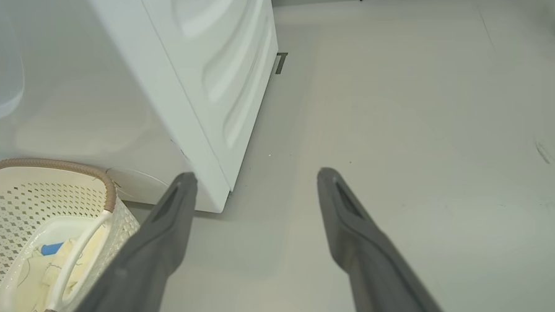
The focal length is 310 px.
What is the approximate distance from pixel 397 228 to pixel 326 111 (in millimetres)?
254

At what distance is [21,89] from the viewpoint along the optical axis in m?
0.31

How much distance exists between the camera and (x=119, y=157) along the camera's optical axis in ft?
1.24

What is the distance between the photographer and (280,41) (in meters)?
0.75

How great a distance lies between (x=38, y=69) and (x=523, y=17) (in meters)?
0.94

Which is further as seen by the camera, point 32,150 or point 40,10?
point 32,150

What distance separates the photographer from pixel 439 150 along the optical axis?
1.700ft

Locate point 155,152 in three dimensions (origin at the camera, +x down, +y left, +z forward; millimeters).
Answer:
(-4, 142, 352)

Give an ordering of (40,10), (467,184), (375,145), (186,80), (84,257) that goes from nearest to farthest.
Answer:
(40,10), (186,80), (84,257), (467,184), (375,145)

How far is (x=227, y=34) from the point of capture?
0.42m

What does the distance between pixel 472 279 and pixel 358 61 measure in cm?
46.4

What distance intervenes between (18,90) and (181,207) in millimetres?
362

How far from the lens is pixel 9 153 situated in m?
0.44

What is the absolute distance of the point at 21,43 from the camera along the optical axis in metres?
0.24

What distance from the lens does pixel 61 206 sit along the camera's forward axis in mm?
501

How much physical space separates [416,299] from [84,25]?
0.865 ft

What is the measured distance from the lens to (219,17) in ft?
1.28

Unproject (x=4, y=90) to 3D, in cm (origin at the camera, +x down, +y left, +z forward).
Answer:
(-7.7, 32.5, 33.5)

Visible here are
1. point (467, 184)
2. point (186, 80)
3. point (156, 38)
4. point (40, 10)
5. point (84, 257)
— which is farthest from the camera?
point (467, 184)

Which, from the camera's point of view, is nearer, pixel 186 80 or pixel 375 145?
pixel 186 80

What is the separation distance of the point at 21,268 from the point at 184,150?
0.38 meters

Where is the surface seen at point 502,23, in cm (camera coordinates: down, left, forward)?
(-30.5, -51.9, 70.2)

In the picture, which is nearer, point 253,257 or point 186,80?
point 186,80
